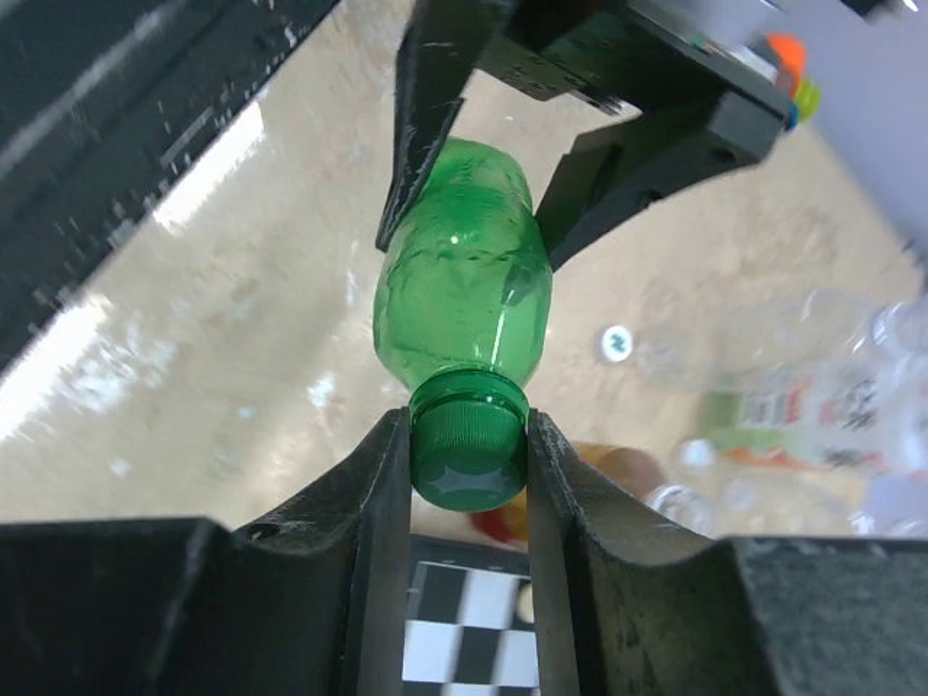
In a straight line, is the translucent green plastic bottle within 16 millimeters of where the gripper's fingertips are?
No.
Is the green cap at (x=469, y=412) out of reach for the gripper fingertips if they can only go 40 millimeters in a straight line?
No.
